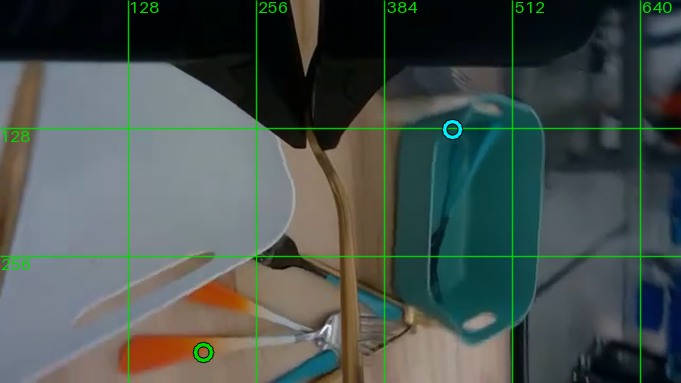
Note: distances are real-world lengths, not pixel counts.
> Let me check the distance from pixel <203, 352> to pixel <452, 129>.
24 centimeters.
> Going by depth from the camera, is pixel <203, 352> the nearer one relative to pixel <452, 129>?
Yes.
